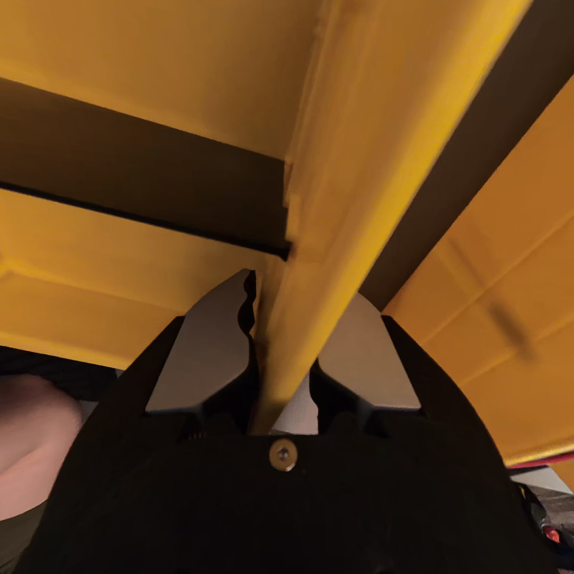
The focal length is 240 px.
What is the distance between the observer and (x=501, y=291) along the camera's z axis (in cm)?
8.6

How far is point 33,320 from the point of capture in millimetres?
166

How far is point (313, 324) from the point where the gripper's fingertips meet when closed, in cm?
9.6

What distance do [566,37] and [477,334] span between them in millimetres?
108

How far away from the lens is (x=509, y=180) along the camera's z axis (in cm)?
9.8

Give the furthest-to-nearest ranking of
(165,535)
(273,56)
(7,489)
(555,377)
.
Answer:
(7,489) → (273,56) → (555,377) → (165,535)

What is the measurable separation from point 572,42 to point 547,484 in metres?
0.61

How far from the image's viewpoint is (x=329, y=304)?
0.149ft

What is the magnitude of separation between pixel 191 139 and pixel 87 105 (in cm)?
4.6

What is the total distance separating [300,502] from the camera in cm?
4.4

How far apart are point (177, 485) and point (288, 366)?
0.102 ft

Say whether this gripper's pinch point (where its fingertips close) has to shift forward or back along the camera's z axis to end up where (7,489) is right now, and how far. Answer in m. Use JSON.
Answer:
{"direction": "forward", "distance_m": 0.109}

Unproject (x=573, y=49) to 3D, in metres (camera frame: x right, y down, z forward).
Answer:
(0.102, -0.085, 0.086)

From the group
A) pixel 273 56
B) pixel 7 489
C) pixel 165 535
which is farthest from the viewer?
pixel 7 489

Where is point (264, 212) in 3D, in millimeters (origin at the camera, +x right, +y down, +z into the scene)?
(-6, -21, 68)

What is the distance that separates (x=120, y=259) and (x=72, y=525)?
0.514 ft

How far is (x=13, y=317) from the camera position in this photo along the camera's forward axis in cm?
16.4

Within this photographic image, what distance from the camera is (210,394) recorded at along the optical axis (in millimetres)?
66

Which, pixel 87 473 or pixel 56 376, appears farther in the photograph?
pixel 56 376

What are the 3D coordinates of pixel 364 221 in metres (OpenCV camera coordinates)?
(0.011, -0.010, 0.036)

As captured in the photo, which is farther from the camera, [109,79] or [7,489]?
[7,489]

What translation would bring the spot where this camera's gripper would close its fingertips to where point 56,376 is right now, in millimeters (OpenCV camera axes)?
(-249, 104, 117)

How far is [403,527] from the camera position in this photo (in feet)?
0.14

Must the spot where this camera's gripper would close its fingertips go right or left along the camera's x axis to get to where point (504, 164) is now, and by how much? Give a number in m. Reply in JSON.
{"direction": "right", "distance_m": 0.096}

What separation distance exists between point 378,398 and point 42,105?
0.15 metres

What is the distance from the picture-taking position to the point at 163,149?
0.09m

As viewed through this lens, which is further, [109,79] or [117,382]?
[109,79]
